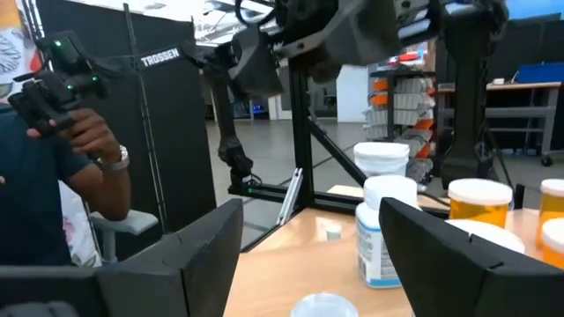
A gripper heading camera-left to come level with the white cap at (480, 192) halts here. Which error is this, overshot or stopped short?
overshot
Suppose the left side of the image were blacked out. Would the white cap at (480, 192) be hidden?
no
